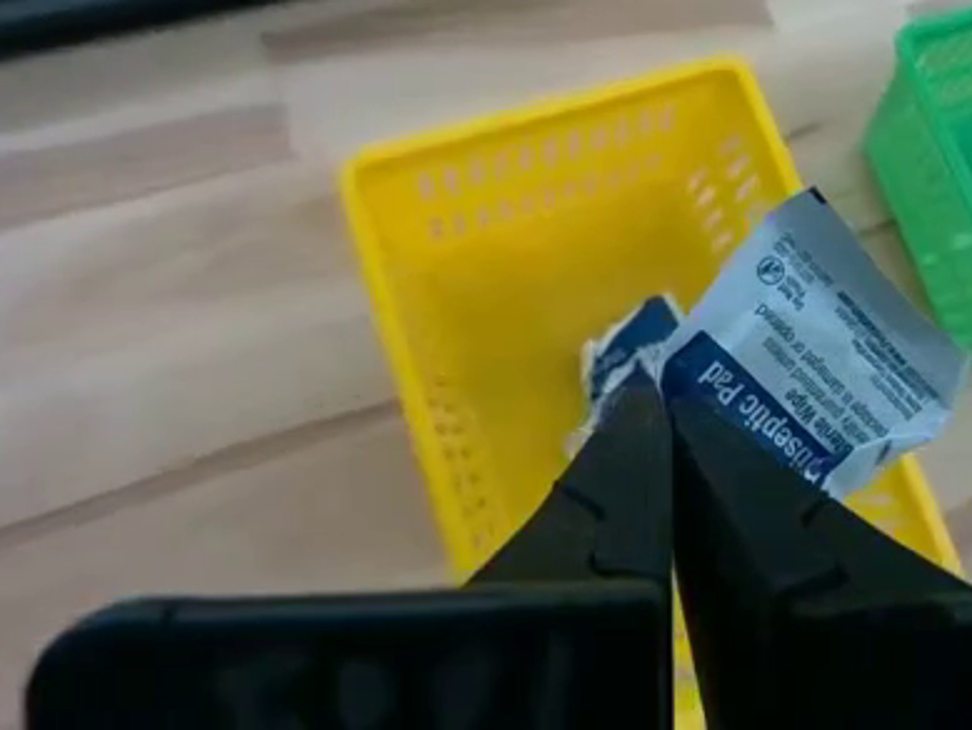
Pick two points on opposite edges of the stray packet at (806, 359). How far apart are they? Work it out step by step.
Physical size ≈ 3.6 cm
Edges: (721, 274), (901, 454)
Size in the image = √((901 − 721)² + (454 − 274)²) = 255 px
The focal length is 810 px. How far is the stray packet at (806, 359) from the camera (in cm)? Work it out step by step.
Depth = focal length × physical size ÷ size in the image = 810 × 3.6 ÷ 255 = 11.4 cm
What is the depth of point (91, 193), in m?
0.24
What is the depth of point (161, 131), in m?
0.25
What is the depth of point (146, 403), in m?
0.23
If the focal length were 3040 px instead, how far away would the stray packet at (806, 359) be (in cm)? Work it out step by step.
Depth = focal length × physical size ÷ size in the image = 3040 × 3.6 ÷ 255 = 42.9 cm
